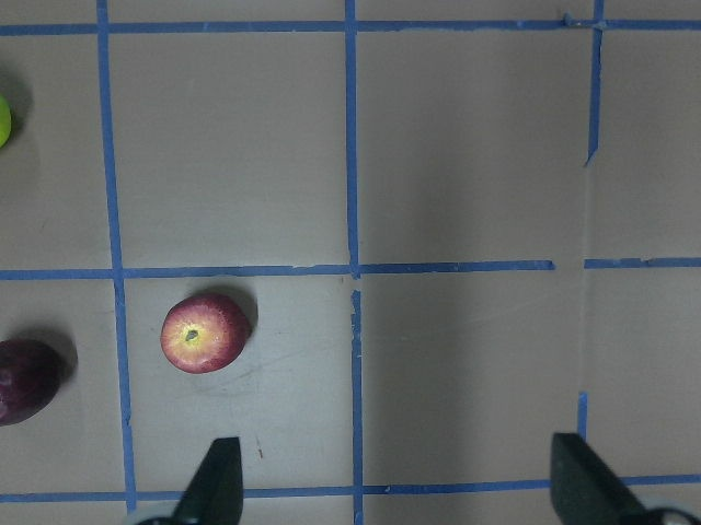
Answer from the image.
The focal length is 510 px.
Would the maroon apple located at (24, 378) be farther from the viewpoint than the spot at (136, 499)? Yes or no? No
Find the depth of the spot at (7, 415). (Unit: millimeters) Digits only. 449
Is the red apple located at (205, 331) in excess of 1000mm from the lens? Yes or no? No
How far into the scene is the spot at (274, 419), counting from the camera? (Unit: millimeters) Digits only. 531
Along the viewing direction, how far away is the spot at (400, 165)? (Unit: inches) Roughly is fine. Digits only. 20
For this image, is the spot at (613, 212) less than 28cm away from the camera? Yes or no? No
